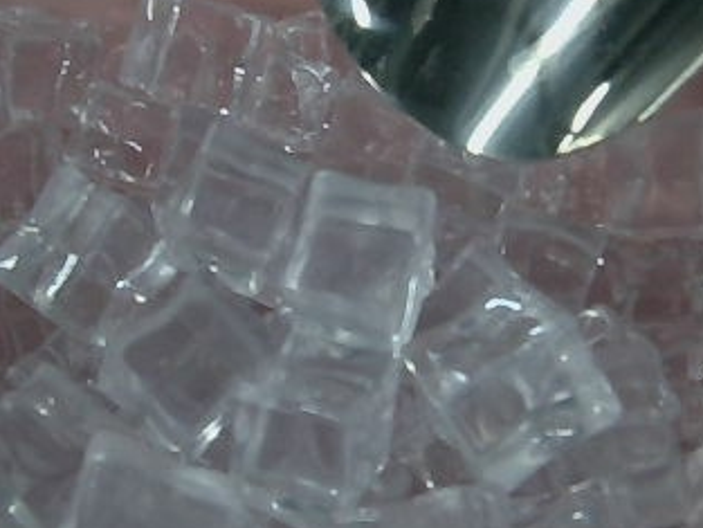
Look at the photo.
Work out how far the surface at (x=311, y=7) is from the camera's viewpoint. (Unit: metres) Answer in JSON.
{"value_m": 0.247}

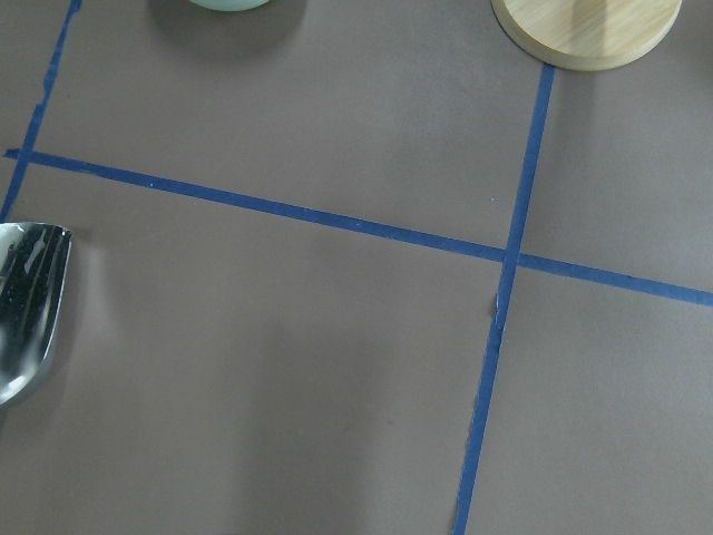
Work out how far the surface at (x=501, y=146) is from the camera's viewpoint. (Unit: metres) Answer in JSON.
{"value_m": 0.401}

